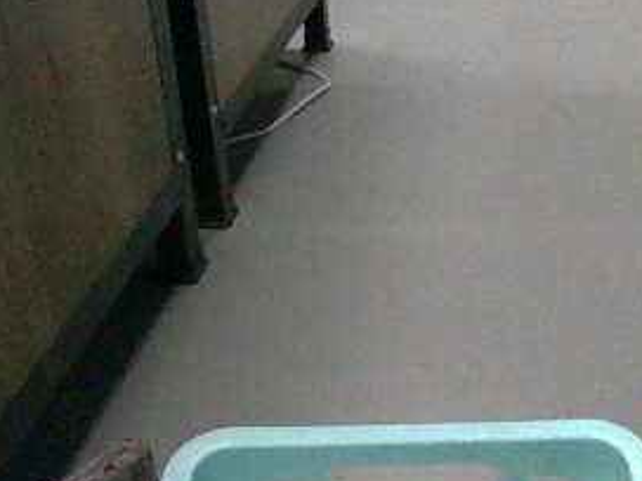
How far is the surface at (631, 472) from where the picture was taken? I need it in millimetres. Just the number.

514

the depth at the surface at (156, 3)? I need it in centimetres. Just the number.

98.7

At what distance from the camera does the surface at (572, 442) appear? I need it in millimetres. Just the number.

543

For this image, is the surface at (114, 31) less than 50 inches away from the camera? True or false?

True

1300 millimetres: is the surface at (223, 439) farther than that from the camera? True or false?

False

